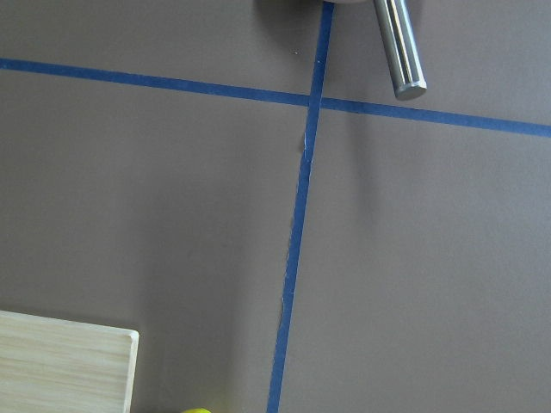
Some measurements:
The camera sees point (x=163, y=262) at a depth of 36.3 cm.
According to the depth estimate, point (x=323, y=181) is 36.1 cm from the camera.
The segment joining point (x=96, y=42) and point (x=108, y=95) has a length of 5.2 cm.
